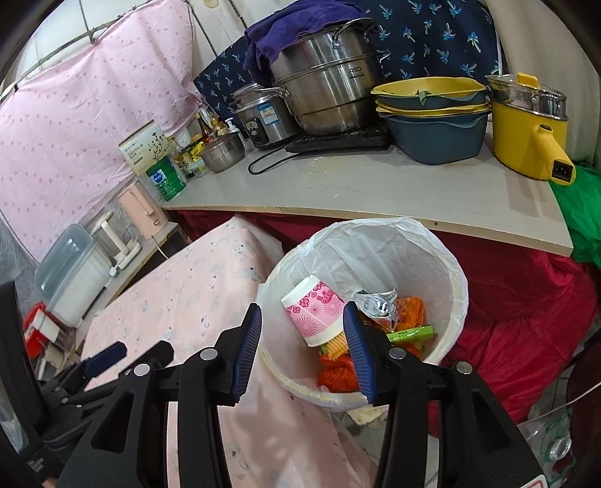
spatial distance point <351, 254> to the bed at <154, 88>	Not in the image.
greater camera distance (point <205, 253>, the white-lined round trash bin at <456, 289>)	Point <205, 253>.
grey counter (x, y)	<376, 192>
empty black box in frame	Nope.
